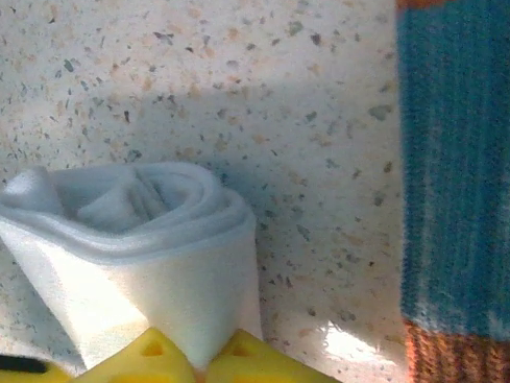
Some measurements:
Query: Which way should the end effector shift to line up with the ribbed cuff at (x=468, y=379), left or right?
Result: It's right for the ribbed cuff at (x=468, y=379).
